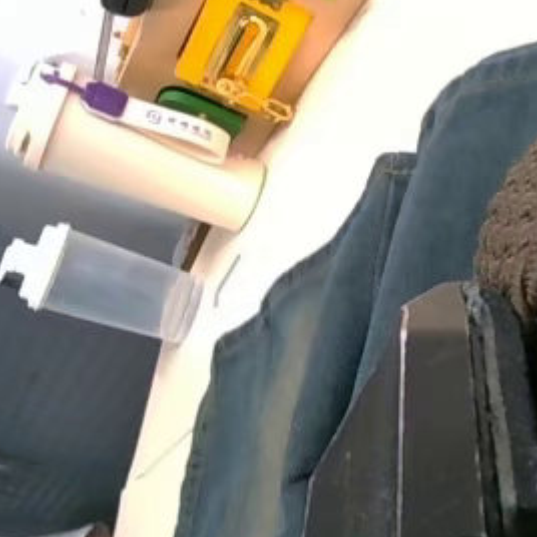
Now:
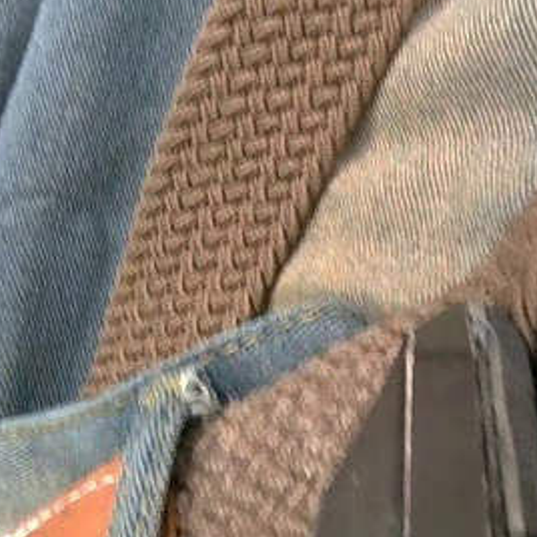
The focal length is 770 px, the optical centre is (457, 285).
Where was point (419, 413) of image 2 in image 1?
on the gripper
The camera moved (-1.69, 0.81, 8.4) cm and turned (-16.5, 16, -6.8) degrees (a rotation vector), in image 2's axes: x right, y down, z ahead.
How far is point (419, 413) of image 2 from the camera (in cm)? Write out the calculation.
Same point in image 1: it moves with the camera, so can't triangulate
Depth ≈ 6.8 cm
